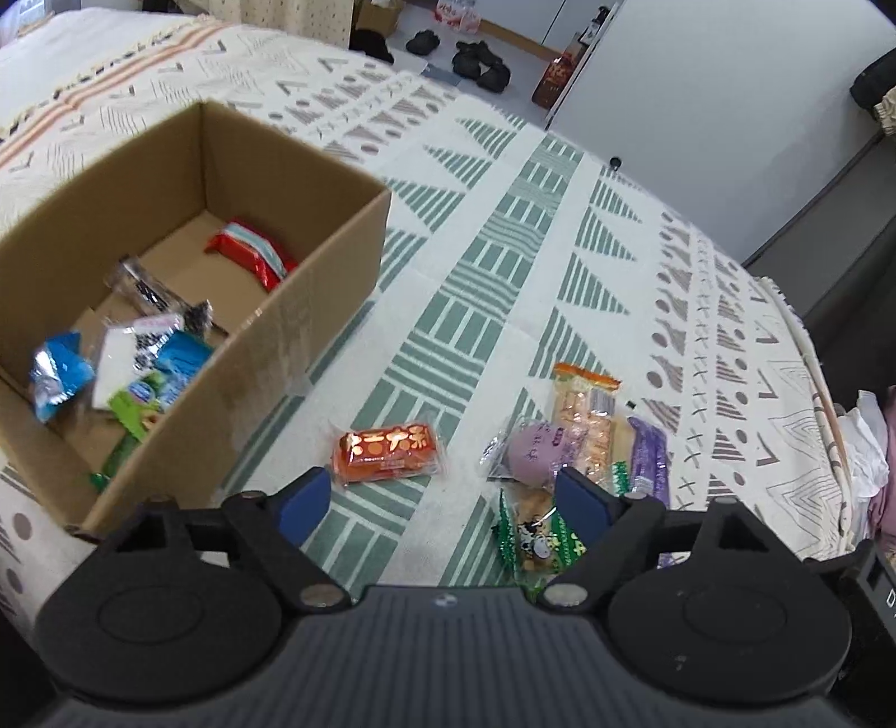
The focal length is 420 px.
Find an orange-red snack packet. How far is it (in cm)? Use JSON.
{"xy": [402, 451], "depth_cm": 21.4}
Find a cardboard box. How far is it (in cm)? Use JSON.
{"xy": [154, 200], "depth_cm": 20.5}
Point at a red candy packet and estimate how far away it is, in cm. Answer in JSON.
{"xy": [244, 246], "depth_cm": 23.8}
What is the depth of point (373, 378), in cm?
25.0
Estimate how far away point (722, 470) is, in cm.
30.0
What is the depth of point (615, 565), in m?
0.07
